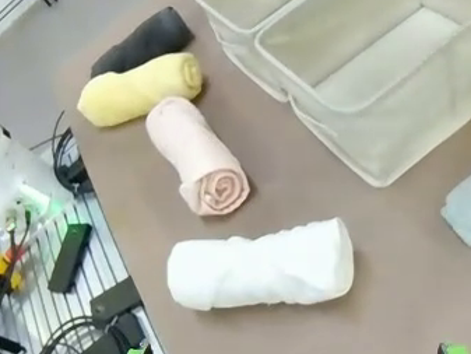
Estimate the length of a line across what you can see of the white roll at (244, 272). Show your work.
Actual size ≈ 21.6 cm
Opposite edges: (168, 284), (353, 256)
Apparent size = √((353 − 168)² + (284 − 256)²) = 187 px
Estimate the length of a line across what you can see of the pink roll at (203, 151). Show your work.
Actual size ≈ 7.1 cm
Opposite edges: (176, 170), (220, 140)
Apparent size = √((220 − 176)² + (170 − 140)²) = 53 px
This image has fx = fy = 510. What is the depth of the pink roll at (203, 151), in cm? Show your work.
Distance = focal length × actual size / apparent size = 510 × 7.1 / 53 = 68.3 cm
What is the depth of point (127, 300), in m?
0.86
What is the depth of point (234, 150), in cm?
74.2
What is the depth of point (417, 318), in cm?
52.6
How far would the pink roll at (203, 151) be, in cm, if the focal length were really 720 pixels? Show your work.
Distance = focal length × actual size / apparent size = 720 × 7.1 / 53 = 96.5 cm
